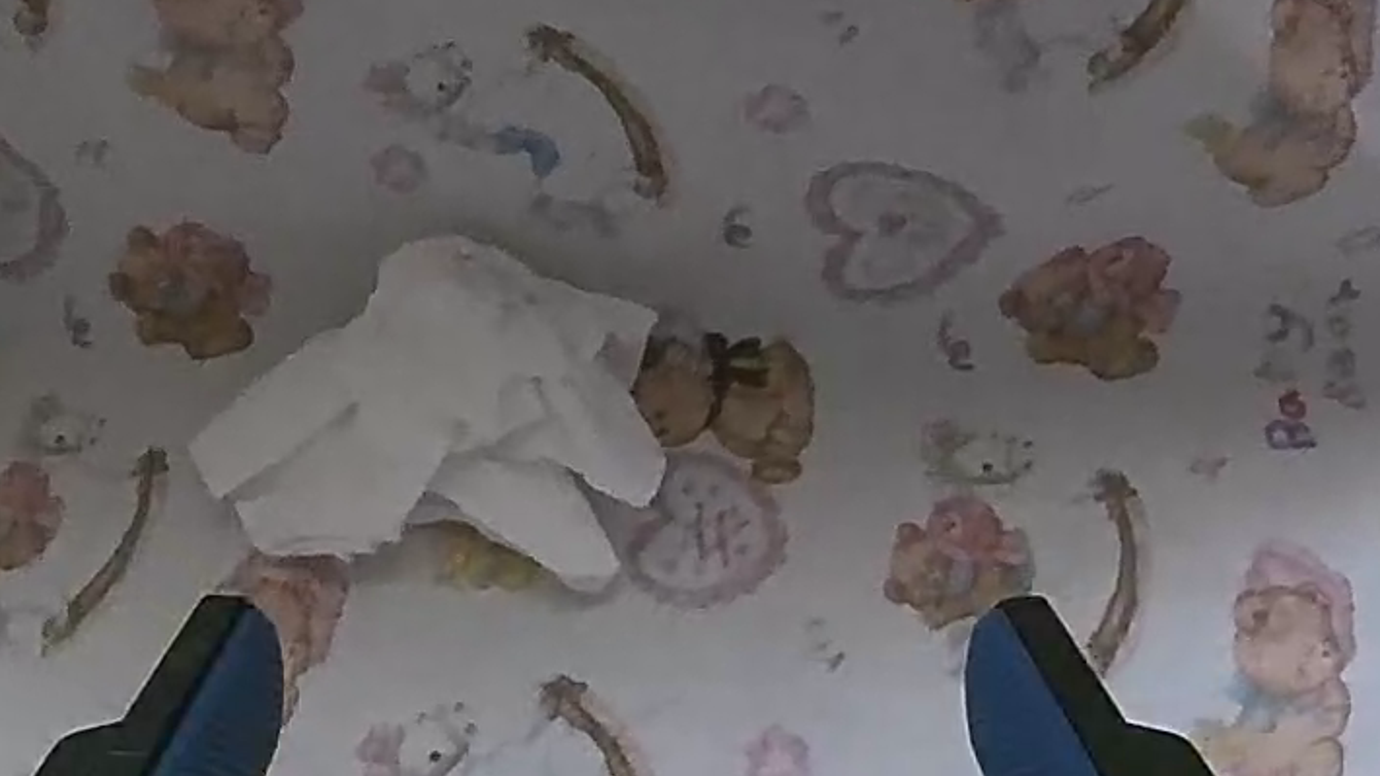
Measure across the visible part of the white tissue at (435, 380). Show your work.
True span ≈ 4.6 cm
Edges: (422, 507), (452, 235)
Span in the image = √((452 - 422)² + (507 - 235)²) = 274 px
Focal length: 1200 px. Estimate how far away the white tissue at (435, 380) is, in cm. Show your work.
Distance = focal length × true span / span in the image = 1200 × 4.6 / 274 = 20.1 cm
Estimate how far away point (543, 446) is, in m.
0.187
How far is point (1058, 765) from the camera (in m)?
0.090
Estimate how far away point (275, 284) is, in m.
0.212
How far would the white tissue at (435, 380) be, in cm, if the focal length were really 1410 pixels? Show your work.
Distance = focal length × true span / span in the image = 1410 × 4.6 / 274 = 23.7 cm
